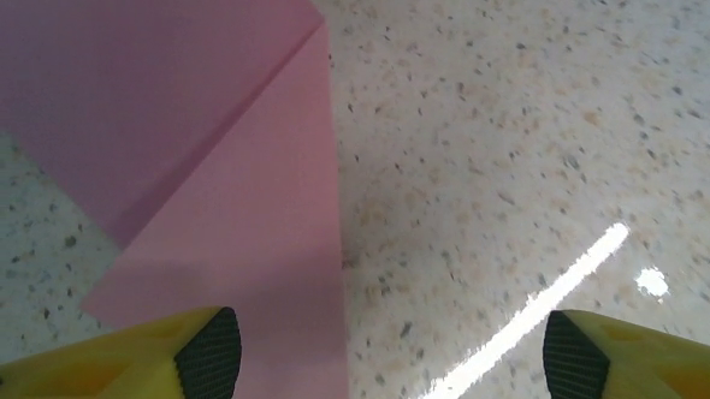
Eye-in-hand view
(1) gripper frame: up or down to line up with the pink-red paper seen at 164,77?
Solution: up
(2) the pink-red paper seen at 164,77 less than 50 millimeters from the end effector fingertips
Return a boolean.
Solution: false
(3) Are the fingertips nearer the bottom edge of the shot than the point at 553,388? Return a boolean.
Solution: false
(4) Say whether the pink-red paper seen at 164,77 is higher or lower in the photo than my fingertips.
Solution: higher
